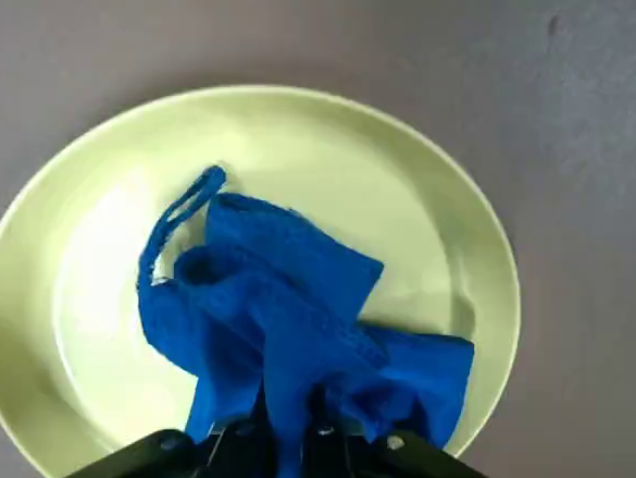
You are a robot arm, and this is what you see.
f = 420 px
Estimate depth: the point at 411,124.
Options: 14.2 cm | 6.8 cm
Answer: 14.2 cm
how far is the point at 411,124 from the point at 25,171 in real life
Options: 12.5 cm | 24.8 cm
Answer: 12.5 cm
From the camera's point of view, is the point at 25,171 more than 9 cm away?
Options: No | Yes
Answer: Yes
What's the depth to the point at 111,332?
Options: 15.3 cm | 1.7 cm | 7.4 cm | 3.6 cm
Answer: 15.3 cm
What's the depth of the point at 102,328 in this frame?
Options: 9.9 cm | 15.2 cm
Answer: 15.2 cm
